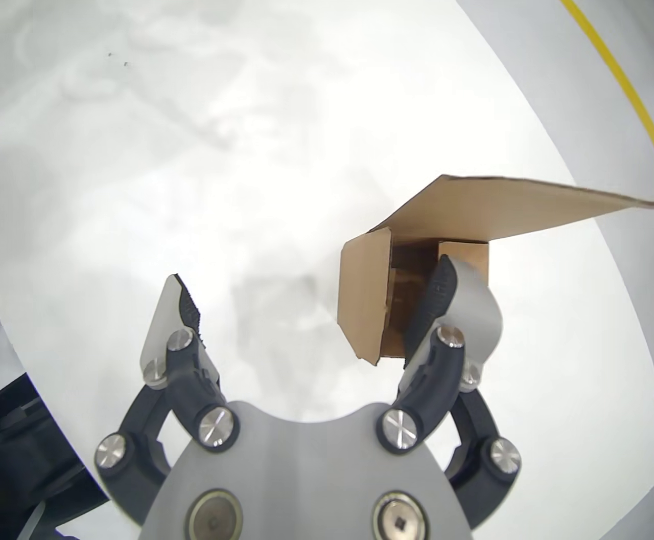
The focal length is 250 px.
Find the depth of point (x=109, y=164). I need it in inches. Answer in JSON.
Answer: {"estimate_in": 9.0}
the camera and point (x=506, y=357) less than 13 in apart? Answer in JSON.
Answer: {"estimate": true}
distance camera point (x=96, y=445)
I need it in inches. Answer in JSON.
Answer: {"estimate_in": 8.8}
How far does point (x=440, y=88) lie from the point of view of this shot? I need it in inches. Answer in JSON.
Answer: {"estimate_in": 9.7}
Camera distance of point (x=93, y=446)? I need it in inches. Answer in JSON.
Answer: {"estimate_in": 8.7}
